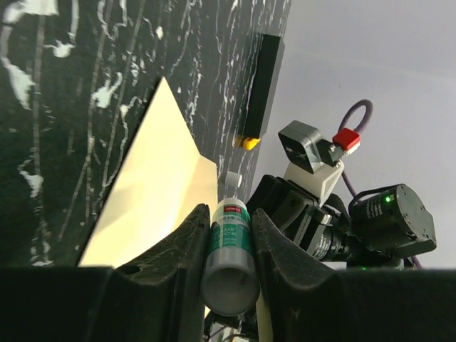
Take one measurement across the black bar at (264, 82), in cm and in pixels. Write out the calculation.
Actual size: about 15.7 cm
Edges: (253, 137), (274, 36)
Size in pixels = sqrt((274 - 253)^2 + (137 - 36)^2) = 103 px
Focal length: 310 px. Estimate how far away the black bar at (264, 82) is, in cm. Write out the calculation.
Distance = focal length * actual size / size in pixels = 310 * 15.7 / 103 = 47.3 cm
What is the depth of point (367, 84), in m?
0.730
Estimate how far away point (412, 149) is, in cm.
74.5
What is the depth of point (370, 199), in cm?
31.5
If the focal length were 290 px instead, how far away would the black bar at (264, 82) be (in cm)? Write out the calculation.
Distance = focal length * actual size / size in pixels = 290 * 15.7 / 103 = 44.2 cm
